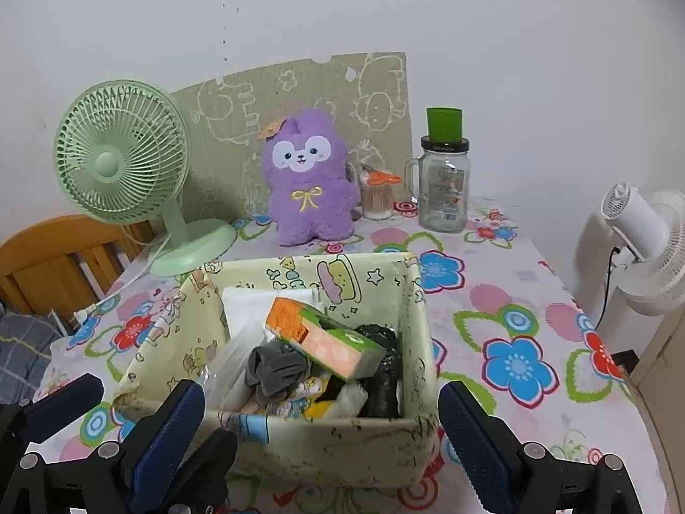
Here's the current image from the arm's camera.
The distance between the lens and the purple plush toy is 44.9 centimeters.
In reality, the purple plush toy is 12.0 centimeters wide.
